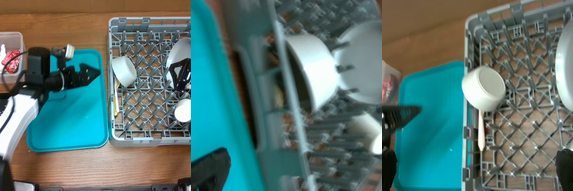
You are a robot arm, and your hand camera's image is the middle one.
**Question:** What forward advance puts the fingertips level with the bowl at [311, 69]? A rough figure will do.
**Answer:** About 5 inches along the axis.

